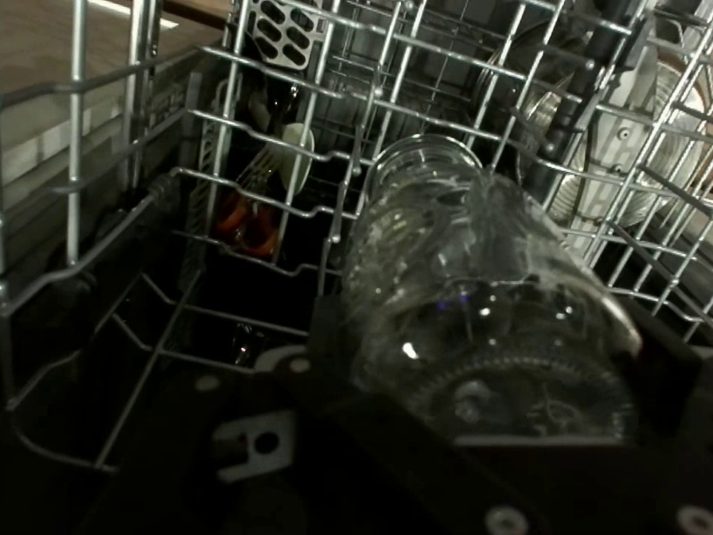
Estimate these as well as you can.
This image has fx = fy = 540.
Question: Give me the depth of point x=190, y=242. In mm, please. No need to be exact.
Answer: 396 millimetres

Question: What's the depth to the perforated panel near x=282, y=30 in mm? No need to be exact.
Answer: 504 millimetres

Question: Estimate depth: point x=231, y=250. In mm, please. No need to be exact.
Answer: 390 millimetres

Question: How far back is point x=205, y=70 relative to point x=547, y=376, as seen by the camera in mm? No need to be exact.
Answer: 322 millimetres

